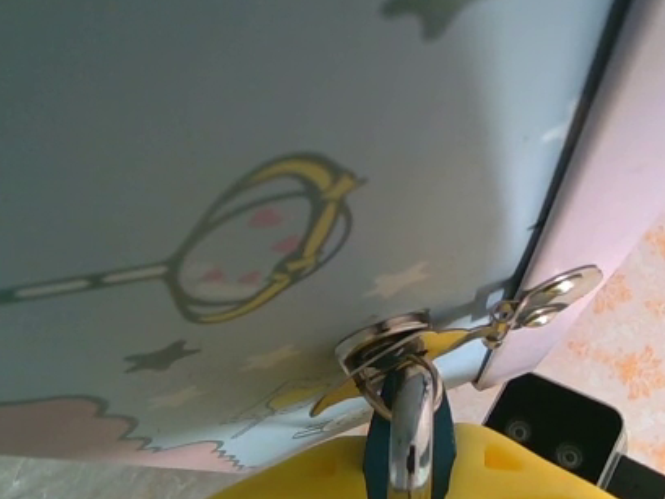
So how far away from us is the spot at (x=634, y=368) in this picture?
0.645 m.
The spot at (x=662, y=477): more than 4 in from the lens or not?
Yes.
